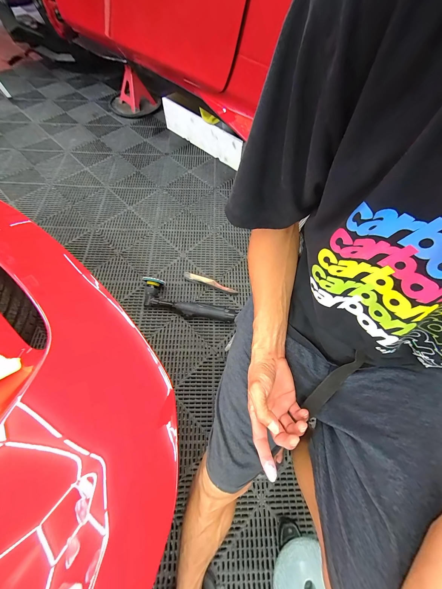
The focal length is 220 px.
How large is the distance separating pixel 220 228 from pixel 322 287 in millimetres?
844

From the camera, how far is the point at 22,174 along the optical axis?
116.5 centimetres

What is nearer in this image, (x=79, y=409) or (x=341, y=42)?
(x=341, y=42)

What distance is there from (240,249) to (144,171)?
28.38 inches

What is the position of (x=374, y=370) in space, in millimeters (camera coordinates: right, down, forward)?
(247, 122, 355)

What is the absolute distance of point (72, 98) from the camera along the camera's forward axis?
1.568 meters

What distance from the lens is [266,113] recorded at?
20.9 cm

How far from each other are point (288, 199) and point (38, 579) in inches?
52.83

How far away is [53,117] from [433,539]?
2293mm

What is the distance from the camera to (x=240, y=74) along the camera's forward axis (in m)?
0.741

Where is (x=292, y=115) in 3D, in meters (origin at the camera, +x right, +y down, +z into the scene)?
(0.064, -0.159, 0.196)

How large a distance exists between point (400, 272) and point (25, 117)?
2.221 metres

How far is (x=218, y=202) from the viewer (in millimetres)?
1139

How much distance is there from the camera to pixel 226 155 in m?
1.207

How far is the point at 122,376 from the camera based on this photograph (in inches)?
35.63

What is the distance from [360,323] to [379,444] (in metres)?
0.164

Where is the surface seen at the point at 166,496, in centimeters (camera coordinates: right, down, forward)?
(-18.0, 66.9, 73.0)

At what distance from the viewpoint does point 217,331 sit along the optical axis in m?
0.842

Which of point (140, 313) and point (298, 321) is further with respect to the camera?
point (140, 313)

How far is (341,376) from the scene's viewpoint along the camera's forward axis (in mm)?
361

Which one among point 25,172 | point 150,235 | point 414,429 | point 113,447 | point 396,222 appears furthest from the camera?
point 25,172

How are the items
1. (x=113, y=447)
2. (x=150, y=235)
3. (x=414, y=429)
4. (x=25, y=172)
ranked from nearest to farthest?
(x=414, y=429)
(x=113, y=447)
(x=150, y=235)
(x=25, y=172)

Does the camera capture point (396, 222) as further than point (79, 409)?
No
